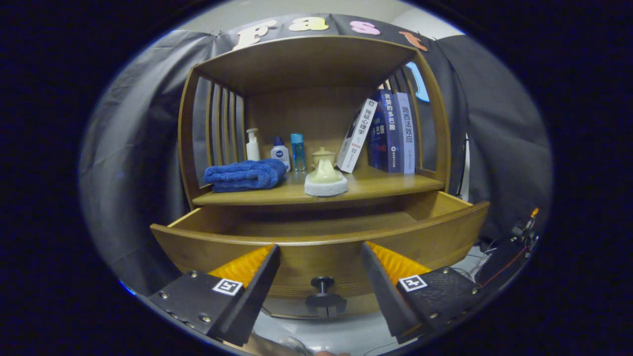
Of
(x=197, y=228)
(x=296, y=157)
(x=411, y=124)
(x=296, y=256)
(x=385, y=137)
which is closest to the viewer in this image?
(x=296, y=256)

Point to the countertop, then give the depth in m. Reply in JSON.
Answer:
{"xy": [385, 185], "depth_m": 0.296}

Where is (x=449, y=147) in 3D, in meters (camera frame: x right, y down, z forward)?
(0.258, -0.085, 0.238)

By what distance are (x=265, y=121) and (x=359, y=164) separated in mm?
418

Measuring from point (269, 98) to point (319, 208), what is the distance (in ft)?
1.721

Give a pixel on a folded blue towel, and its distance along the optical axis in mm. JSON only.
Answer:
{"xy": [246, 176], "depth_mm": 311}

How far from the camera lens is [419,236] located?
14.5 centimetres

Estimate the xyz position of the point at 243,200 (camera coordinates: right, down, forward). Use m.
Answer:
(-0.143, 0.034, 0.273)

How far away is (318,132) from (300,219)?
1.215ft

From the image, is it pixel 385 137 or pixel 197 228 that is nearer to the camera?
pixel 197 228

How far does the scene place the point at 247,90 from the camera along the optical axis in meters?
0.462

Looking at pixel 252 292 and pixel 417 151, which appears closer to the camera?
pixel 252 292

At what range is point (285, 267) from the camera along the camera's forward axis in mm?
148

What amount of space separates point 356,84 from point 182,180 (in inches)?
35.81

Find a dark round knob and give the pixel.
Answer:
(322, 283)

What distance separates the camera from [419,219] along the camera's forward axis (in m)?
0.338

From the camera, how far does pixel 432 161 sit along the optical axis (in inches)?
12.65

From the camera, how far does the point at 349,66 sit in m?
0.350

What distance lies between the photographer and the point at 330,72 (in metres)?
0.400

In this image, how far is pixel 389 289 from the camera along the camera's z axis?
0.065 m
